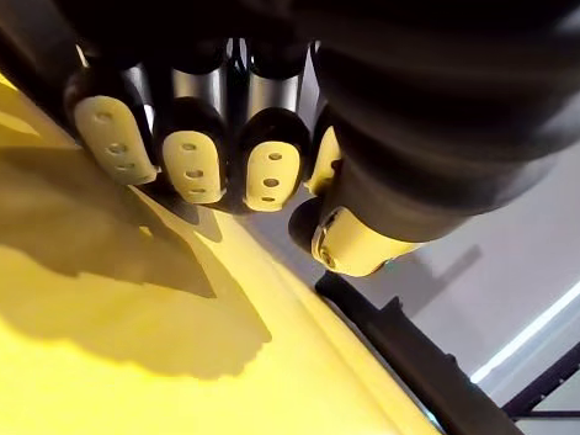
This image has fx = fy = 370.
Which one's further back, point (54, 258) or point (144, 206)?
Point (144, 206)
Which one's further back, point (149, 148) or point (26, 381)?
Point (149, 148)
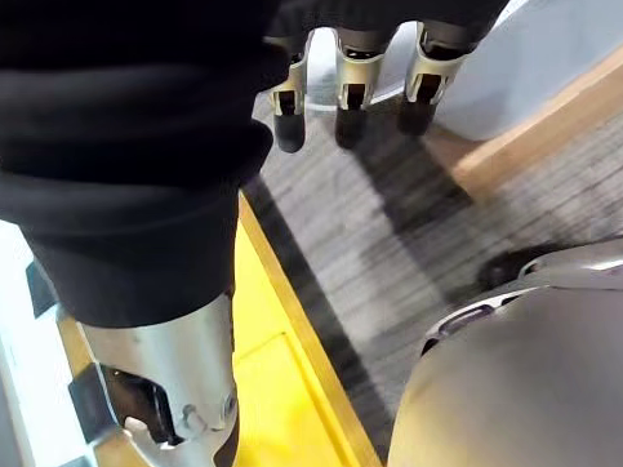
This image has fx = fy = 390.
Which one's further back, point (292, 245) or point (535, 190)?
Point (292, 245)
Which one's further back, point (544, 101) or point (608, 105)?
Point (608, 105)
